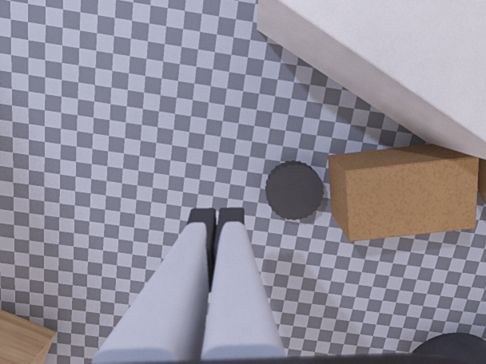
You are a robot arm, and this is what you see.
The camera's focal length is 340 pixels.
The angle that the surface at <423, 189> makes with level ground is 0°.
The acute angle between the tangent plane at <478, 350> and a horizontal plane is 88°.
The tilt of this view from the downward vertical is 15°.
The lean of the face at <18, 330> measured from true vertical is 0°.
